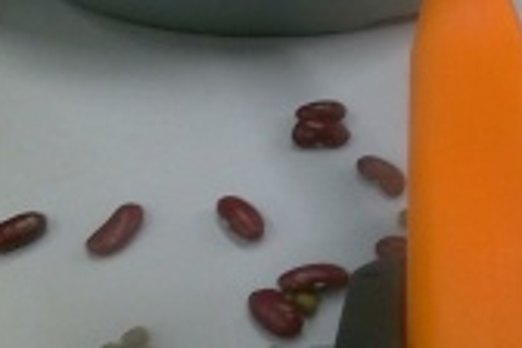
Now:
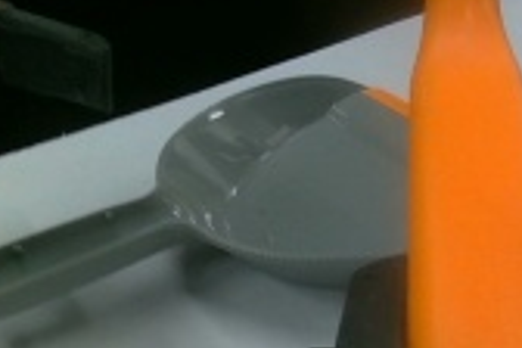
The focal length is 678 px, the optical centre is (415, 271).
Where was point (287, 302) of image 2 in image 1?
[64, 26]
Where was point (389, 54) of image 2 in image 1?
out of view
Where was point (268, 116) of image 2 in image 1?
out of view
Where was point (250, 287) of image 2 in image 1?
[27, 2]
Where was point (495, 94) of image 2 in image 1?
moved
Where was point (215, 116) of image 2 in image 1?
out of view
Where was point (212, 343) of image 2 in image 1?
out of view
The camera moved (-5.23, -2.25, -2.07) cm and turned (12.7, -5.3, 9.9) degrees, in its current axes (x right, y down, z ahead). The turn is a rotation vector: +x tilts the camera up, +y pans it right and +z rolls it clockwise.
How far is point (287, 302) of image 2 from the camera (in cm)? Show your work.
Same point in image 1: (64, 26)
Lens distortion: small
Corrected for the turn = (64, 26) rotated by (-12.7, 5.3, -9.9) degrees = (132, 244)
Shift in x = 132 - 287 = -155 px
Pixels from centre = 132 - 415 = -283 px
Depth = (focal length * move right - pixels from centre * move ahead) / shift = (678 * (-5.23) - (-283) * (-2.07)) / (-155) = (-3545.94 - 585.81) / (-155) = -4131.75 / (-155) = 26.7 cm
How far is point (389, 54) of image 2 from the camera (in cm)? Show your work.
Same point in image 1: out of view, so can't triangulate
Depth ≈ 44.7 cm
